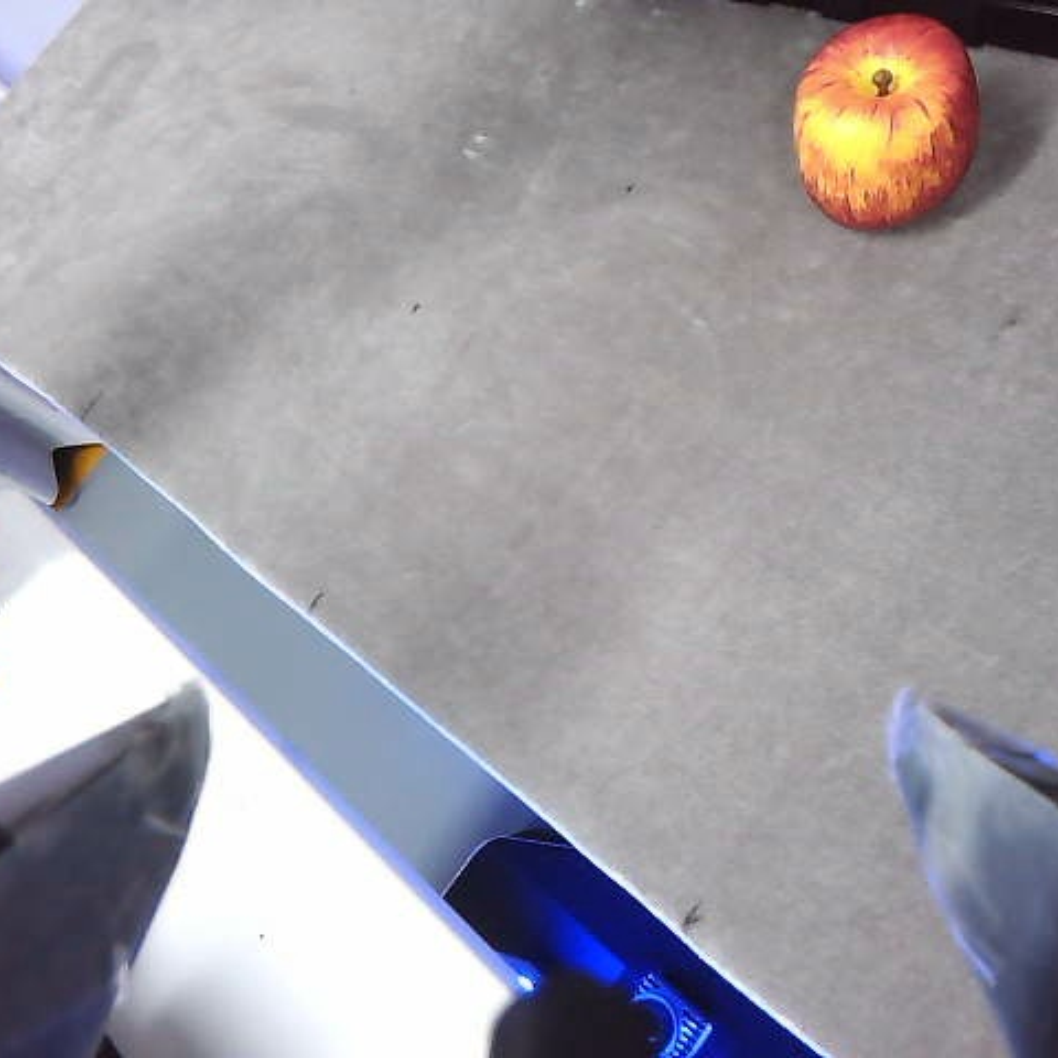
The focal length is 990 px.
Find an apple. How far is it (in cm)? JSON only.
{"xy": [884, 98], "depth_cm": 36.3}
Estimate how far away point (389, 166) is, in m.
0.552
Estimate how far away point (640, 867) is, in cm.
35.1
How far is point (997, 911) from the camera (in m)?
0.109
